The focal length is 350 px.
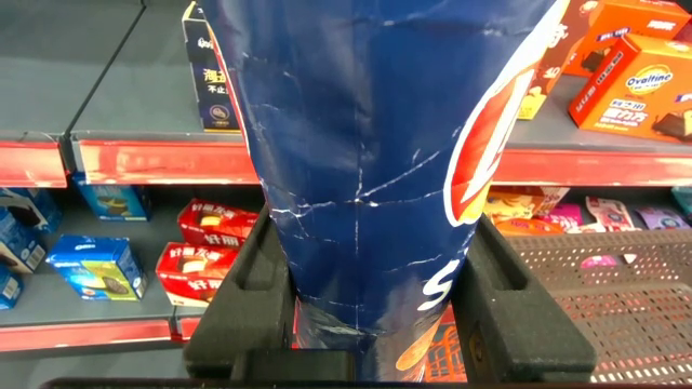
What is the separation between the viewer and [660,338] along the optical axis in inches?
15.93

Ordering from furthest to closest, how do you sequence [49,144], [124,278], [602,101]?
[124,278] → [602,101] → [49,144]

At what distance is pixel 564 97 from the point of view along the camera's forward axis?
1.505ft

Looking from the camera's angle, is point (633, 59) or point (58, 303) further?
point (58, 303)

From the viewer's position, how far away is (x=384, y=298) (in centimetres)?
8.3

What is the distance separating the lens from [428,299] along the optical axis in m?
0.09

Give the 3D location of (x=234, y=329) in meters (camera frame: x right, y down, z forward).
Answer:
(-0.023, 0.027, 0.072)

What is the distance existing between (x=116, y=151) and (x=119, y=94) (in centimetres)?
5.5

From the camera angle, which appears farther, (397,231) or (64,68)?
(64,68)

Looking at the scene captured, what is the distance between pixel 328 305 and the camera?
88 mm

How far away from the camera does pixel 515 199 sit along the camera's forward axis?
662 millimetres

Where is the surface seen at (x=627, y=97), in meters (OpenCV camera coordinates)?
(0.311, -0.108, 0.388)

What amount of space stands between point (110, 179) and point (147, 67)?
0.376ft

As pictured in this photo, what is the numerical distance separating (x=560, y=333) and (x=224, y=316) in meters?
0.07

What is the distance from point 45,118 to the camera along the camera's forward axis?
0.29 metres

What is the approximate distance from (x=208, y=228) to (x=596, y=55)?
637 millimetres

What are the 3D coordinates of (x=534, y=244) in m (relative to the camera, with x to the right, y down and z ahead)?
(0.211, 0.055, 0.394)

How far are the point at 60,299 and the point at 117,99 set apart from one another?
0.49m

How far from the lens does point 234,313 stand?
0.07 metres

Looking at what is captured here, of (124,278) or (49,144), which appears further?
(124,278)

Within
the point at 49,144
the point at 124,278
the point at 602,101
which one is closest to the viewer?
the point at 49,144

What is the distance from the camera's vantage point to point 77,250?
54.2cm

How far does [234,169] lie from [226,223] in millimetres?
301
